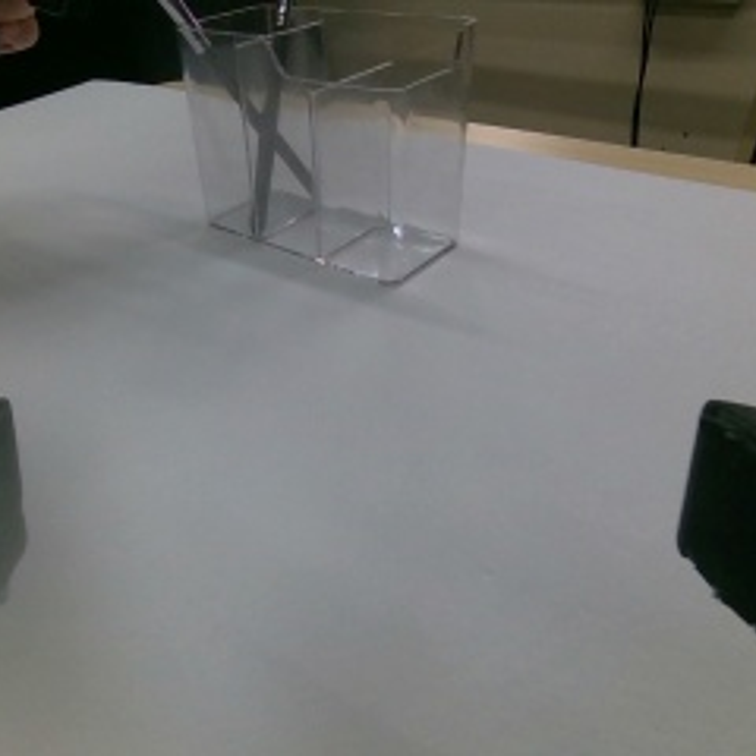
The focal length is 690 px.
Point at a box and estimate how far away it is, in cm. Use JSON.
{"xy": [332, 143], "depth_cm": 28.5}
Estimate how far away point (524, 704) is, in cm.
15.2
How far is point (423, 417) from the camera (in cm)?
23.4
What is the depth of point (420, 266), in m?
0.32
